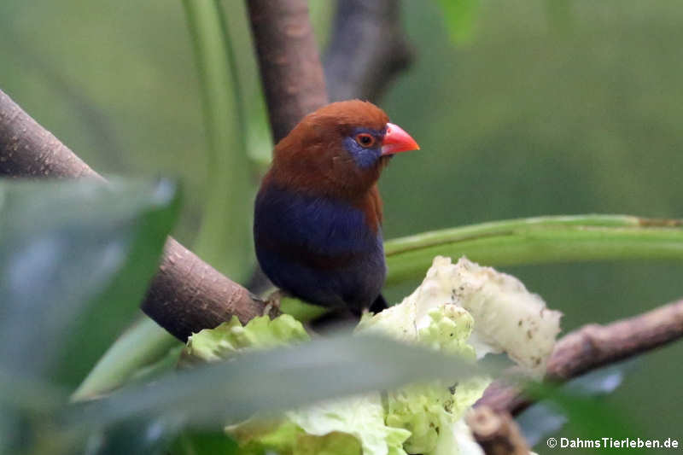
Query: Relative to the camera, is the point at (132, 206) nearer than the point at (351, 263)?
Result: Yes
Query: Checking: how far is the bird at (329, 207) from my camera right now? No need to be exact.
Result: 38 centimetres
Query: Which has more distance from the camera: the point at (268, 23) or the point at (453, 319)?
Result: The point at (268, 23)
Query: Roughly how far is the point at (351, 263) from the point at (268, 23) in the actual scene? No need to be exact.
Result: 9 centimetres
